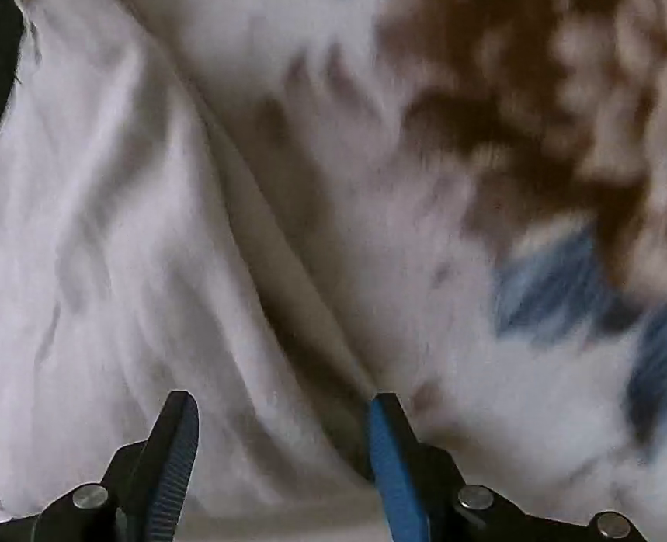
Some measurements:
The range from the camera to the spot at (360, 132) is 129 mm.
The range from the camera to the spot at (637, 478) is 110 mm.
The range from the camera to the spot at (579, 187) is 109 mm.
